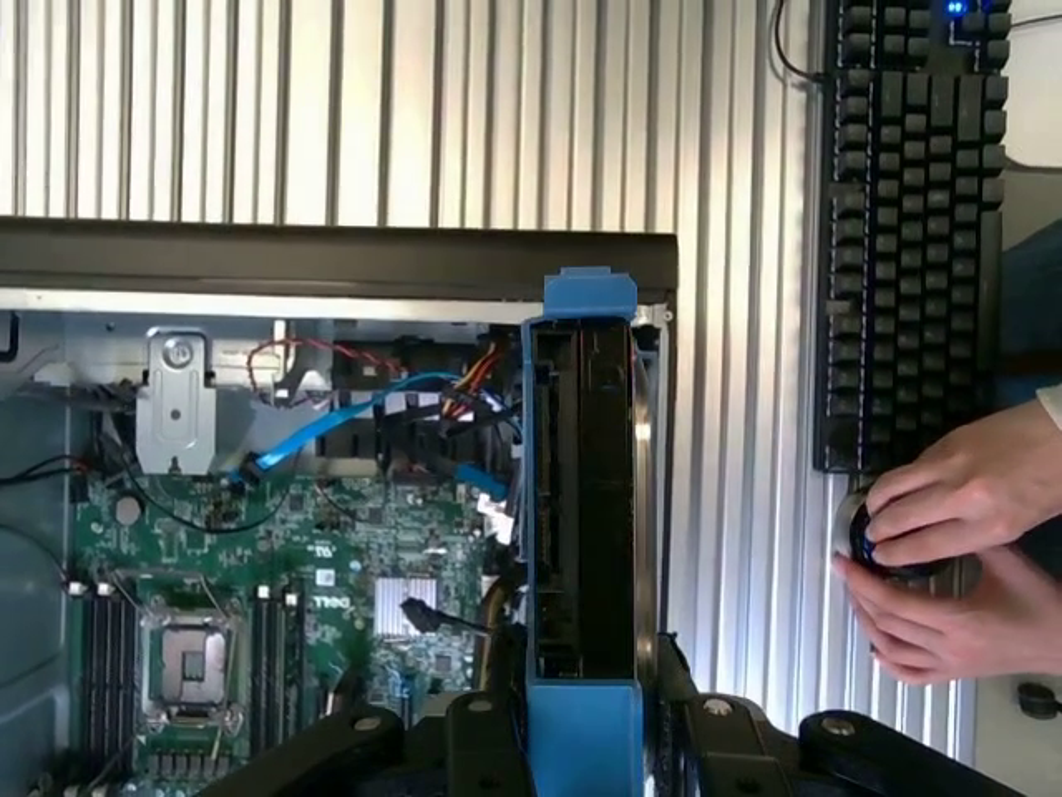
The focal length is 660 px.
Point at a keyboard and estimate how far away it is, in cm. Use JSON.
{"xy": [916, 87], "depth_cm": 46.1}
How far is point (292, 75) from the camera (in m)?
0.50
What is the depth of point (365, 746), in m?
0.09
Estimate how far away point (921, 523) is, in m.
0.41
